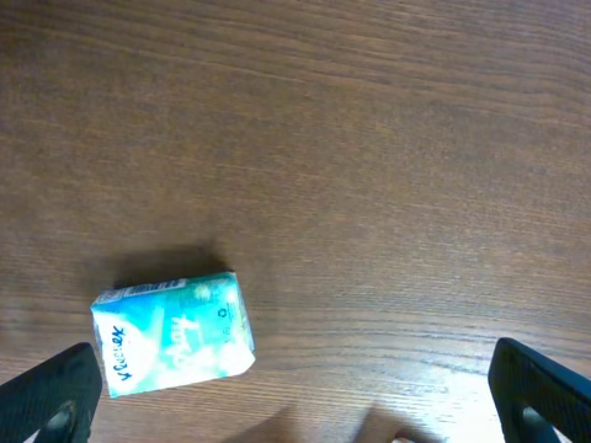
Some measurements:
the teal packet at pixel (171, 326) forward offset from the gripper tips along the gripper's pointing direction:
8.7 centimetres.
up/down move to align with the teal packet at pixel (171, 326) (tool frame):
Down 6.4 centimetres.
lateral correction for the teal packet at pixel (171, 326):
Left.
